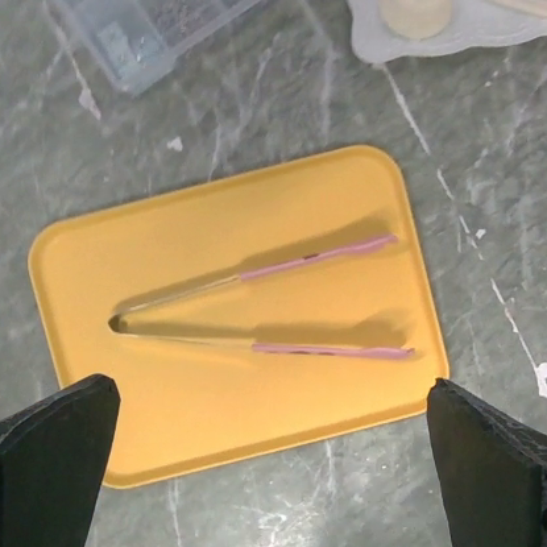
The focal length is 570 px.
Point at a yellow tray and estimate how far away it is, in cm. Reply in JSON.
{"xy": [226, 405], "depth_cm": 47.0}
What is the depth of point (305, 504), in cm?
47.6
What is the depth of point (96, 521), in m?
0.476
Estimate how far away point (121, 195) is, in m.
0.465
